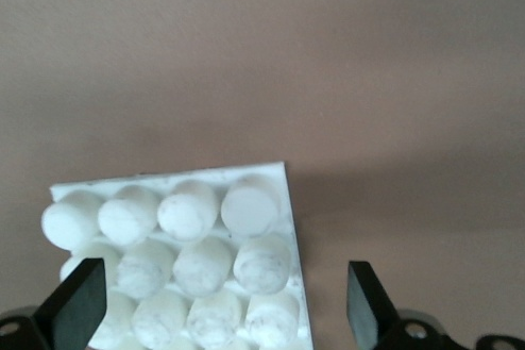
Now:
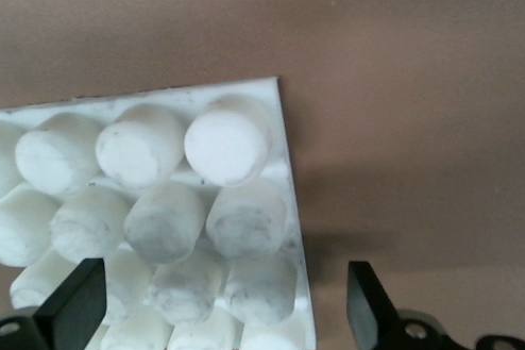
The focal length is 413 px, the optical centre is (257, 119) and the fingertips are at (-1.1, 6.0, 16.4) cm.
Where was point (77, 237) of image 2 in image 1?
[138, 277]
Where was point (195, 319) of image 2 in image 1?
[222, 343]
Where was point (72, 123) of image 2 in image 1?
[139, 194]
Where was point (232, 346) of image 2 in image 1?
out of view
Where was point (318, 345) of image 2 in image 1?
out of view
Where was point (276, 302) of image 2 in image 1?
[285, 327]
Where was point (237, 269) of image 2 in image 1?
[255, 302]
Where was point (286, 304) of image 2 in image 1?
[292, 329]
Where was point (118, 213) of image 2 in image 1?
[167, 259]
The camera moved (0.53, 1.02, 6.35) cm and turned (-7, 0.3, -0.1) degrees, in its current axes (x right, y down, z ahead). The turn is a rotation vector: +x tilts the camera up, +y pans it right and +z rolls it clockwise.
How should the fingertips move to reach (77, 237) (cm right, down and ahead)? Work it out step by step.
In image 1: (138, 277)
Lens distortion: small
Without the rotation = (138, 277) rotated by (7, -0.3, 0.1) degrees = (140, 221)
Parallax in x = 140 - 77 = 63 px
Pixels from centre = 140 - 257 = -117 px
Depth = (focal length * move right - pixels from centre * move ahead) / parallax = (413 * 0.53 - (-117) * 6.35) / 63 = (218.89 - (-742.95)) / 63 = 961.84 / 63 = 15.3 cm
Right of the camera = (x - centre x) * depth / focal length = (77 - 257) * 15.3 / 413 = -6.7 cm
Down from the camera = (y - centre y) * depth / focal length = (237 - 119) * 15.3 / 413 = 4.4 cm
From the fingertips = (right, down, depth) - fingertips = (-6.7, 4.4, 15.3) - (-1.1, 6.0, 16.4) = (-5.6, -1.6, -1.1) cm
Between the fingers? no
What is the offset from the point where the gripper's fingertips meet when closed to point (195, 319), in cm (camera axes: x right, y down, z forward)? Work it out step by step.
In image 1: (222, 343)
Lens distortion: small
Without the rotation = (222, 343) rotated by (7, -0.3, 0.1) degrees = (221, 281)
Parallax in y = 281 - 319 = -38 px
Pixels from centre = 281 - 119 = 162 px
Depth = (focal length * move down - pixels from centre * move ahead) / parallax = (413 * 1.02 - 162 * 6.35) / (-38) = (421.26 - 1028.7) / (-38) = -607.44 / (-38) = 16.0 cm
Right of the camera = (x - centre x) * depth / focal length = (195 - 257) * 16.0 / 413 = -2.4 cm
Down from the camera = (y - centre y) * depth / focal length = (319 - 119) * 16.0 / 413 = 7.7 cm
From the fingertips = (right, down, depth) - fingertips = (-2.4, 7.7, 16.0) - (-1.1, 6.0, 16.4) = (-1.3, 1.7, -0.4) cm
Between the fingers? maybe
